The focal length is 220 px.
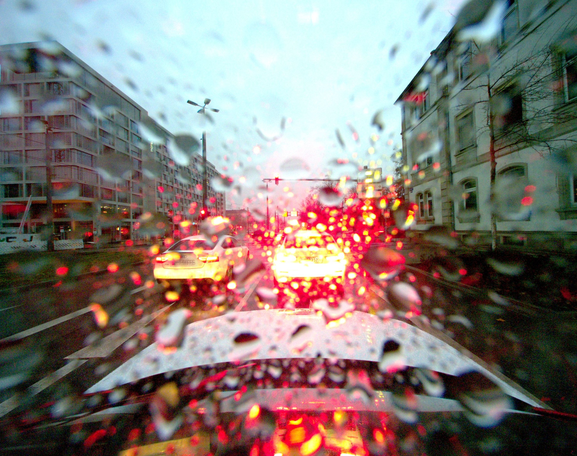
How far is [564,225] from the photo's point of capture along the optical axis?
7.76 metres

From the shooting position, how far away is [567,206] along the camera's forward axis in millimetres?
7707

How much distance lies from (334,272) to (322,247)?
62 cm

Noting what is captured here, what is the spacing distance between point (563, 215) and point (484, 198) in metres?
3.44

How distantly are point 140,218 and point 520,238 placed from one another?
71.9 metres

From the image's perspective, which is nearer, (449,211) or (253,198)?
(449,211)

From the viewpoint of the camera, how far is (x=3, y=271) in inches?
358

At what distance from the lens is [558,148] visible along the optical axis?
25.7ft

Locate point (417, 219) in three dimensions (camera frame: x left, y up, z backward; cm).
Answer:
(-966, 54, -1670)

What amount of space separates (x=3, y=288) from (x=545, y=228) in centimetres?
1746

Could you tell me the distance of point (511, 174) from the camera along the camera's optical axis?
388 inches

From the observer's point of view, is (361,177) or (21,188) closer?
(361,177)

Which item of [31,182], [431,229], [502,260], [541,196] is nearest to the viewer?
[502,260]

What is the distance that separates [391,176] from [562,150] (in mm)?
8361

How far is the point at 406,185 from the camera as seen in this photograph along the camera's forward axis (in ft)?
50.4

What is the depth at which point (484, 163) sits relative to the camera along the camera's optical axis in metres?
10.9

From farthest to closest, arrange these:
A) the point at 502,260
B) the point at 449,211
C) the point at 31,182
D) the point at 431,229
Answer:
the point at 31,182 → the point at 431,229 → the point at 449,211 → the point at 502,260

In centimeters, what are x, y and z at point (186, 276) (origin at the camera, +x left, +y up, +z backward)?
(254, -118, -516)

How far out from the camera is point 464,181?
487 inches

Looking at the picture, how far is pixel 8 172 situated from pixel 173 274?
2461 inches

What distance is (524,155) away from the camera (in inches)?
354

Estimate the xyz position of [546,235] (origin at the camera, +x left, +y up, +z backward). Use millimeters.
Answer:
(-9755, -330, -8305)

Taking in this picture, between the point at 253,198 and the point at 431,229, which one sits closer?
the point at 431,229
